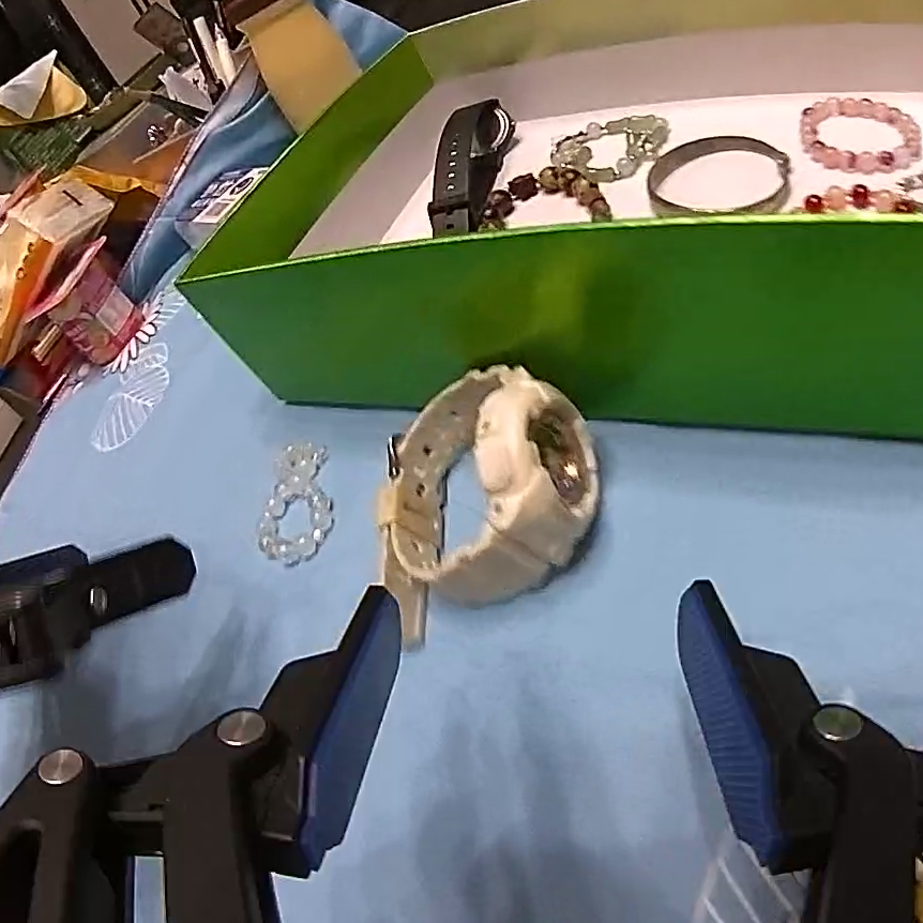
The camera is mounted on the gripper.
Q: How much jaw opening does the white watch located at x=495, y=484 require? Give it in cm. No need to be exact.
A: 7 centimeters.
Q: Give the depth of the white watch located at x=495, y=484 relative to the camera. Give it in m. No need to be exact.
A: 0.16 meters.
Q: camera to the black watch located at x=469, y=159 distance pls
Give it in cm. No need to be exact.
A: 29 centimeters.
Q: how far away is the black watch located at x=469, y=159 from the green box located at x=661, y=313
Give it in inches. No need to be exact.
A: 7 inches.
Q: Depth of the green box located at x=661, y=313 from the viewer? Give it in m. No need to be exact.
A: 0.15 meters.
